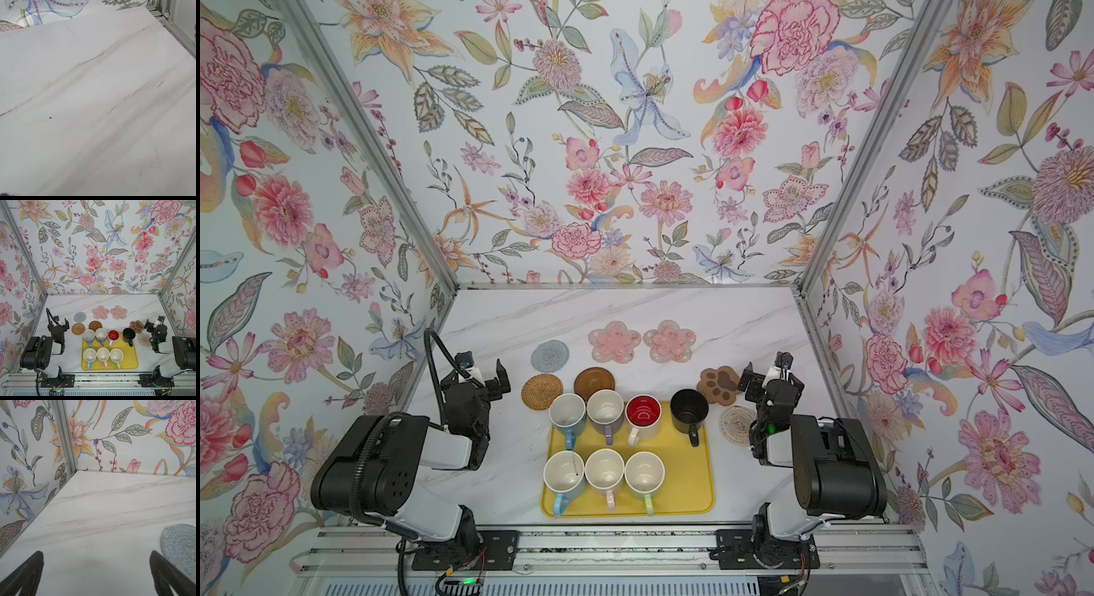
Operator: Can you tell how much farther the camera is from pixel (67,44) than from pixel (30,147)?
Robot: Compared with pixel (30,147), pixel (67,44) is farther from the lens by 13.4 centimetres.
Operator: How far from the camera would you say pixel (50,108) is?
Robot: The camera is separated from pixel (50,108) by 25.8 centimetres.
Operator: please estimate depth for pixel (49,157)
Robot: From the lens, pixel (49,157) is about 21.4 centimetres away.
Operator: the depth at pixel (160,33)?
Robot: Pixel (160,33) appears at a camera distance of 35.3 centimetres.
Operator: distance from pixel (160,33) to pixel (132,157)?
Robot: The actual distance between pixel (160,33) and pixel (132,157) is close to 23.1 centimetres.
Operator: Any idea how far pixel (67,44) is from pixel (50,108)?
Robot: As the crow flies, pixel (67,44) to pixel (50,108) is 14.1 centimetres.
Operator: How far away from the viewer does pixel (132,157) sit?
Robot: From the lens, pixel (132,157) is about 20.5 centimetres away.
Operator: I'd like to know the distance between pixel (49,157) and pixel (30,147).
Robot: The actual distance between pixel (49,157) and pixel (30,147) is close to 2.5 centimetres.
